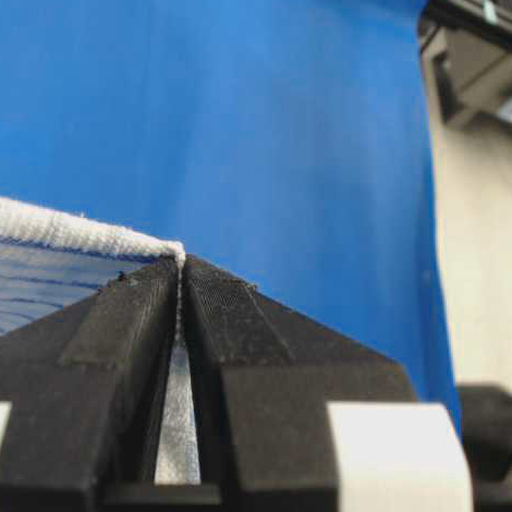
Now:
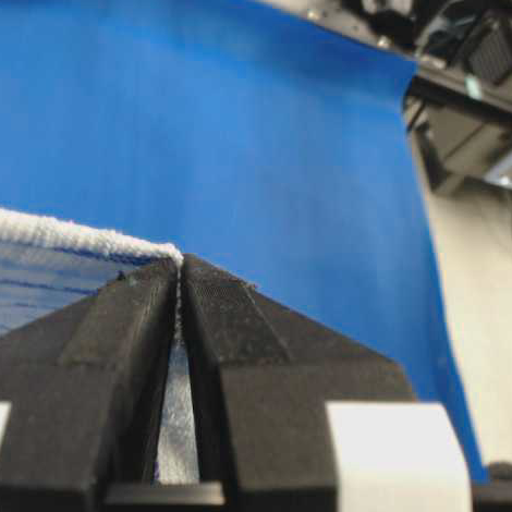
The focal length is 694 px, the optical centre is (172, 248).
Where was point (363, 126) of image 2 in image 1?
[377, 48]
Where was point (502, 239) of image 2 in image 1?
[509, 177]
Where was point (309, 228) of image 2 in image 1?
[313, 145]
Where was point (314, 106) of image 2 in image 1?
[330, 23]
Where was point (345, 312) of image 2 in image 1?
[340, 228]
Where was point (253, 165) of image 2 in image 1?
[263, 78]
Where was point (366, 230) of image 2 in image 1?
[368, 151]
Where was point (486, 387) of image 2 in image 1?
[474, 319]
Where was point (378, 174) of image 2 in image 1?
[386, 97]
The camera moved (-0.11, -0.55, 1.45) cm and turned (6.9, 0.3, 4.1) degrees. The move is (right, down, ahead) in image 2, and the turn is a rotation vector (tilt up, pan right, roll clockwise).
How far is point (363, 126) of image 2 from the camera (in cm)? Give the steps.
Match in image 1: (377, 48)
Lens distortion: small
With the camera's turn undone = (377, 48) rotated by (-6.9, -0.3, -4.1) degrees = (356, 123)
Shift in x = 356 - 363 = -7 px, too small to triangulate
Estimated depth: about 49.7 cm
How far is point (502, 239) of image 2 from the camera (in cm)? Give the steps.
Match in image 1: (509, 177)
Lens distortion: small
With the camera's turn undone = (509, 177) rotated by (-6.9, -0.3, -4.1) degrees = (499, 237)
Shift in x = 499 - 502 = -3 px, too small to triangulate
Estimated depth: about 144.7 cm
